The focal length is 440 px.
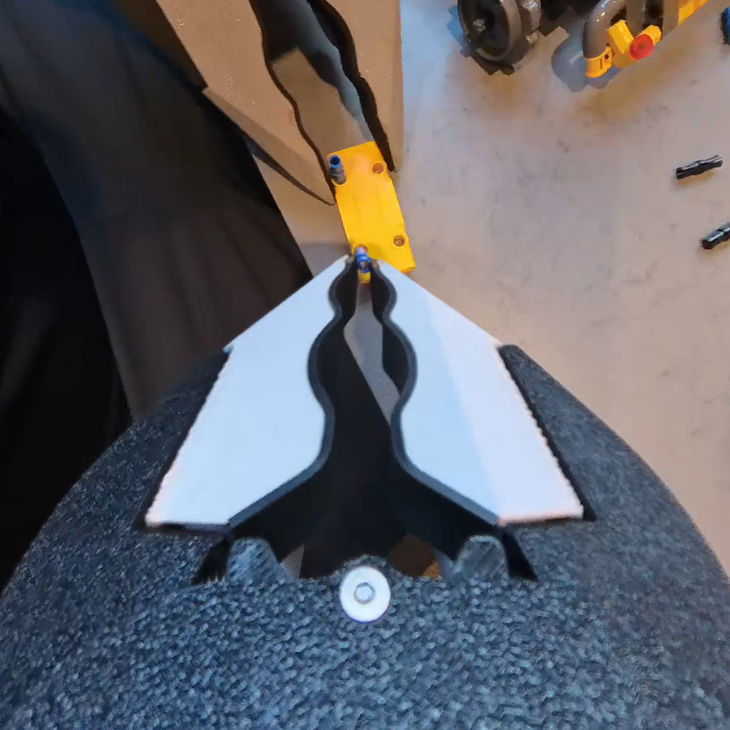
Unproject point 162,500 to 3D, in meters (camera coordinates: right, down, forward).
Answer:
(-0.030, 0.019, 0.069)

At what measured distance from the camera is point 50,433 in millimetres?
240

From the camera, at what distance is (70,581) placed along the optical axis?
61 mm

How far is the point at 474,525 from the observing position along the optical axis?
6.8 cm

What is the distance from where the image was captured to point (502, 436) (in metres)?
0.078

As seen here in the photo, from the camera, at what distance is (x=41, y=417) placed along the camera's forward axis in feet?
0.765

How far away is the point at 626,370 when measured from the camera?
0.586 ft

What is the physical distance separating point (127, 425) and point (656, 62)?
1.095ft

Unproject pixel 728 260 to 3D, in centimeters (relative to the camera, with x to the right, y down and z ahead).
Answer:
(14.7, -4.4, 17.4)

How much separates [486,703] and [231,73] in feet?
0.533

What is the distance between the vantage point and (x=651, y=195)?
0.175 metres

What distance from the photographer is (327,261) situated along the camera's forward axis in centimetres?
18.5

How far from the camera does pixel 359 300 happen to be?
18.5 centimetres

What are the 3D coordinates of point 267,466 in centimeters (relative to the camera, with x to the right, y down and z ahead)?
(-1.6, 1.5, 7.4)
